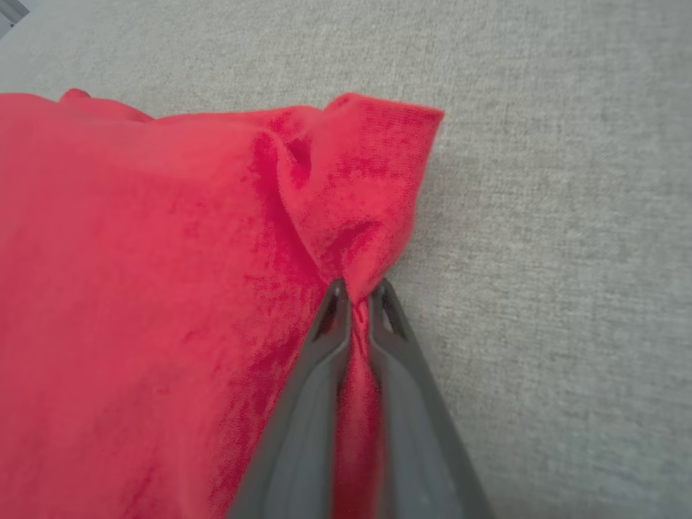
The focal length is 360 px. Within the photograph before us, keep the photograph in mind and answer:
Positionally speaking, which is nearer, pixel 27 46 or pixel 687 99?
pixel 687 99

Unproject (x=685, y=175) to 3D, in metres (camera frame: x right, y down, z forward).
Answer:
(0.091, -0.023, 0.092)

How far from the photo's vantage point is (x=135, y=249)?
0.329 ft

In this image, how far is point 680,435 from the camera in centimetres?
7.5

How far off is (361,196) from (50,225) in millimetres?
101

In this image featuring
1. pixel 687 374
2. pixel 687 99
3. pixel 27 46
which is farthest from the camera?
pixel 27 46

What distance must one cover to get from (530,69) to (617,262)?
0.071m

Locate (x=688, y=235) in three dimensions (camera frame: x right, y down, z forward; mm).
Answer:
(87, -6, 87)

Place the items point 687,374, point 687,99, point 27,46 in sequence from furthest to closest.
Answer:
point 27,46, point 687,99, point 687,374

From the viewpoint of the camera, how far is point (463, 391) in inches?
3.62

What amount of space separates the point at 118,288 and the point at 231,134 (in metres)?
0.056

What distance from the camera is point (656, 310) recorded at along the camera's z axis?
0.276 ft

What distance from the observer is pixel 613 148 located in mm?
100

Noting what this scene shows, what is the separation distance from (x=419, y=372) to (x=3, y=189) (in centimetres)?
15.6

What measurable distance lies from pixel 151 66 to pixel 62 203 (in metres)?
0.131

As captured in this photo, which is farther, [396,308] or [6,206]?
[6,206]

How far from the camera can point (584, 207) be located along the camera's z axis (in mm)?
97

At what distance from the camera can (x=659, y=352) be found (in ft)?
0.266

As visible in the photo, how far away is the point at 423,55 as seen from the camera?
13.5 cm

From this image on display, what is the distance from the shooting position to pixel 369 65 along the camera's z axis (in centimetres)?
14.2

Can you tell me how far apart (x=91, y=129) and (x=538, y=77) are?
0.154 metres

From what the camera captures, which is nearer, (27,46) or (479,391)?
(479,391)

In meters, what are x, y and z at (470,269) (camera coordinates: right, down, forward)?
(0.035, 0.003, 0.101)
